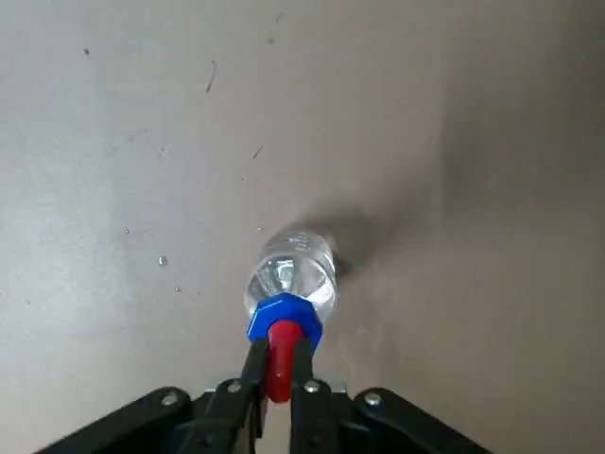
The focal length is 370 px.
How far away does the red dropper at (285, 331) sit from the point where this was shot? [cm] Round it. By my estimate, the red dropper is 16 cm from the camera.
